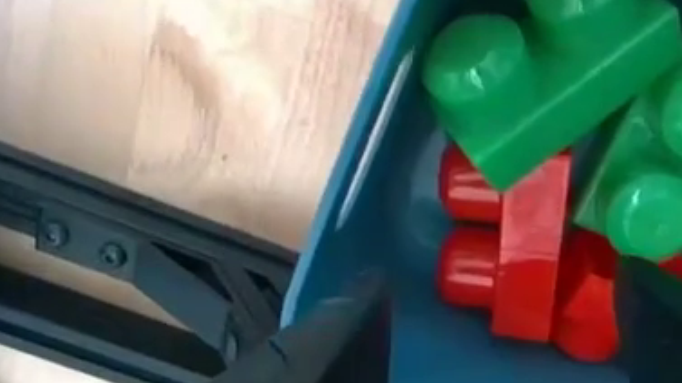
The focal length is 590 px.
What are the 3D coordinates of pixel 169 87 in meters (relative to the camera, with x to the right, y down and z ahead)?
(-0.058, -0.036, 0.214)

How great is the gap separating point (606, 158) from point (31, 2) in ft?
0.626

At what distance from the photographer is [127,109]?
0.723 feet

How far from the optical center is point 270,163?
0.219m

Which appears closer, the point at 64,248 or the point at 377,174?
the point at 377,174

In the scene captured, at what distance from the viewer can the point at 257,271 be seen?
21.5 cm

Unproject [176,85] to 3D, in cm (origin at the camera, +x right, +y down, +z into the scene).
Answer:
(-5.6, -3.6, 21.3)

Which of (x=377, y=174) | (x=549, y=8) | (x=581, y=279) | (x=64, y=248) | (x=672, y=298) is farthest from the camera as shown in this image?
(x=64, y=248)

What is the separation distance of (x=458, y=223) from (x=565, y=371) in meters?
0.062

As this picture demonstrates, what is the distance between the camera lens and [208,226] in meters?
0.229

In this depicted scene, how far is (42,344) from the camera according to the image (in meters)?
0.250

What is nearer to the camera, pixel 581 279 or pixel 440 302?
pixel 581 279

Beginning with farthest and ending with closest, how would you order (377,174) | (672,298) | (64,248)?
(64,248) → (377,174) → (672,298)

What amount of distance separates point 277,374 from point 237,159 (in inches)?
6.25

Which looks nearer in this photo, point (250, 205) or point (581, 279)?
point (581, 279)

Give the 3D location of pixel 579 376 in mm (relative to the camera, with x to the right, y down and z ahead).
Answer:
(81, 63, 188)

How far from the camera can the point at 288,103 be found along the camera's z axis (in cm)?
20.8

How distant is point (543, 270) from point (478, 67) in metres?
0.071

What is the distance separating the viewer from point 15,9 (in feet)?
0.697

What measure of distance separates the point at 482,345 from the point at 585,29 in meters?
0.108

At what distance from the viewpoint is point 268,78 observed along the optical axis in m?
0.205

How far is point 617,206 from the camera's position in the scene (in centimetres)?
15.1
